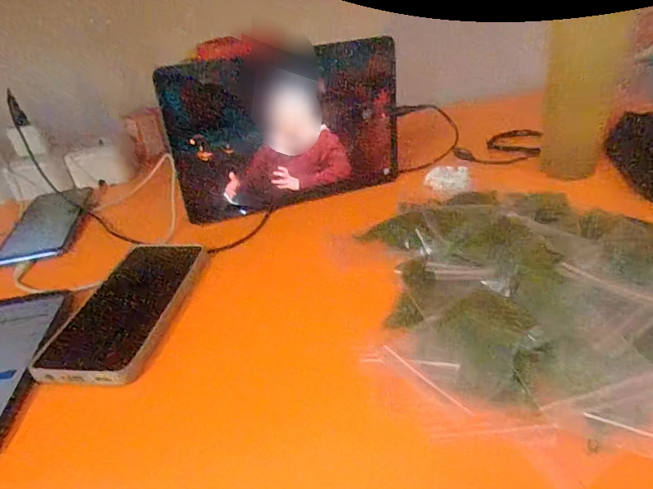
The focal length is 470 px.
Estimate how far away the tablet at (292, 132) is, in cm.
47.6
